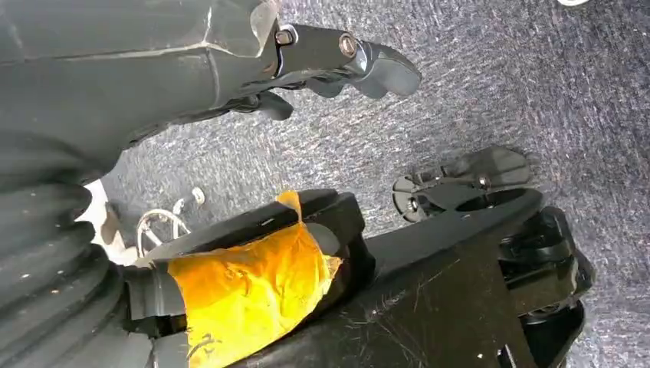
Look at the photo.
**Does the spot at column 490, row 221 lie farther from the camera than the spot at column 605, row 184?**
nope

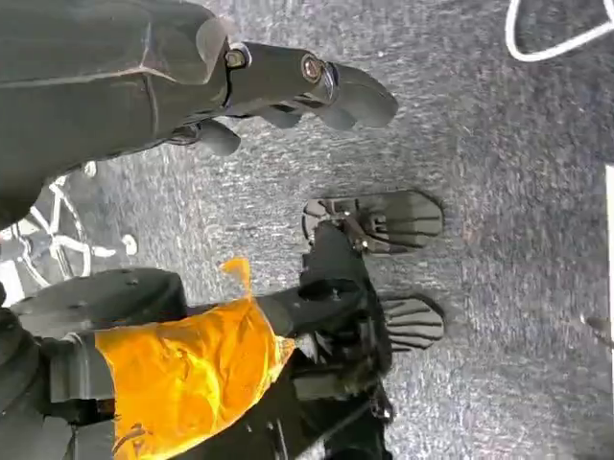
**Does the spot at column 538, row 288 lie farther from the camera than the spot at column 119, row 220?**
nope

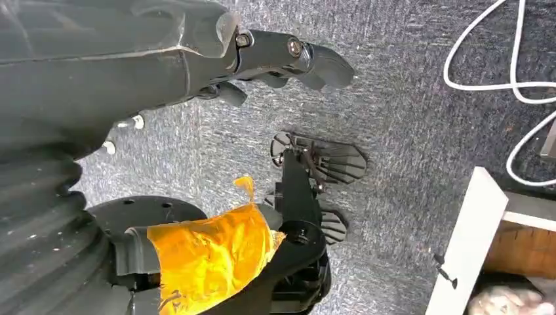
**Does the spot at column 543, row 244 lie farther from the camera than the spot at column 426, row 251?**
nope

